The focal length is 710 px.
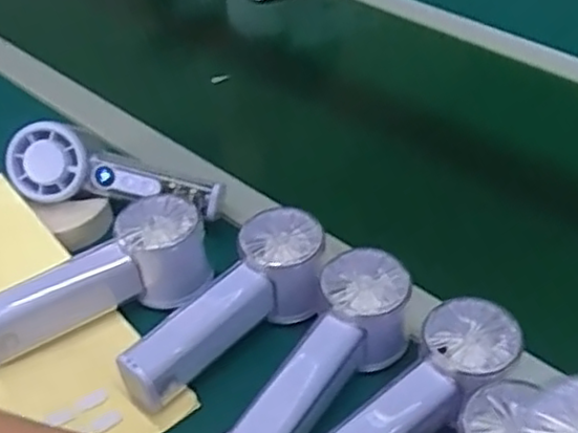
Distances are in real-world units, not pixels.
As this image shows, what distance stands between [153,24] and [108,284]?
110.7 centimetres

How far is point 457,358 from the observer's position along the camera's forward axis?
1.262 feet

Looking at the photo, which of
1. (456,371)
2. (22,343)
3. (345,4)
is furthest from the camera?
(345,4)

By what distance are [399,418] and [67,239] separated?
0.276 metres

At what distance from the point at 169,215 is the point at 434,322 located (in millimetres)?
188

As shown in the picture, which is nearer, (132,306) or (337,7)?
(132,306)

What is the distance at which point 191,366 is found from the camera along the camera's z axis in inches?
16.32

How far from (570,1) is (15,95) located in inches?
28.70

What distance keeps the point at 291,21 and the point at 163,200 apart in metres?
0.632

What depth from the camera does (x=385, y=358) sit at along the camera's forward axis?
43.7 centimetres

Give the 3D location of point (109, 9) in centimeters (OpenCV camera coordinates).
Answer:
(-34.6, -39.9, 141.1)

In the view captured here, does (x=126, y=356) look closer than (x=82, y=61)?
Yes

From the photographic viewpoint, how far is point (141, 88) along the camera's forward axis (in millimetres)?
1601

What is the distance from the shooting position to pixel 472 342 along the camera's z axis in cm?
39.0

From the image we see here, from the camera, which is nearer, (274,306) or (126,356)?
(126,356)

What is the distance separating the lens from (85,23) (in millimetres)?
1420

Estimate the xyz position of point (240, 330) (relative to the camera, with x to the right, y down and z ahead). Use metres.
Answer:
(-0.030, 0.071, 0.439)

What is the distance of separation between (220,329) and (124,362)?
0.060 metres

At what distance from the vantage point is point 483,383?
1.214 ft

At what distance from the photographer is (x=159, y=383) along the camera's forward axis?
1.320 ft

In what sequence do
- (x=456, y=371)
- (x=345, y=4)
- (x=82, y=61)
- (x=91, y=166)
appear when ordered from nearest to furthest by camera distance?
(x=456, y=371)
(x=91, y=166)
(x=345, y=4)
(x=82, y=61)

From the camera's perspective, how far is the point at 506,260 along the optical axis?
31.39 inches

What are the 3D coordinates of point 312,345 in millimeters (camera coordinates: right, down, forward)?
(13, 74, 403)
